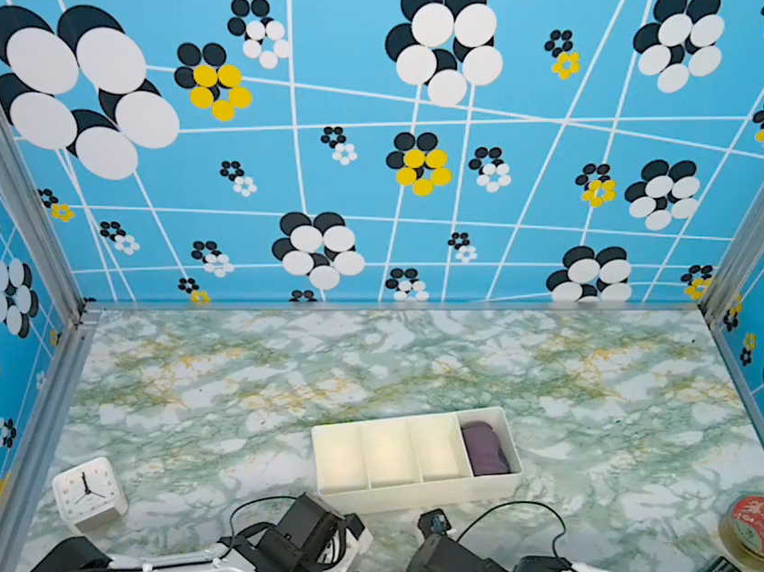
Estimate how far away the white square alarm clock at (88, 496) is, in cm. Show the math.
Edge pixels: (56, 509), (121, 482)
Real size ≈ 9.6 cm
Size in the image = √((121 - 56)² + (509 - 482)²) = 70 px
Focal length ≈ 670 px
Depth = focal length · real size / size in the image = 670 · 9.6 / 70 = 91.9 cm
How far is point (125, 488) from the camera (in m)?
0.994
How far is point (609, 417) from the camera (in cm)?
107.3
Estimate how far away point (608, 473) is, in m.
1.009
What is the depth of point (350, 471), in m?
1.000
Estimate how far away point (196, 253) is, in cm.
118.3
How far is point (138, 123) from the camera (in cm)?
98.7
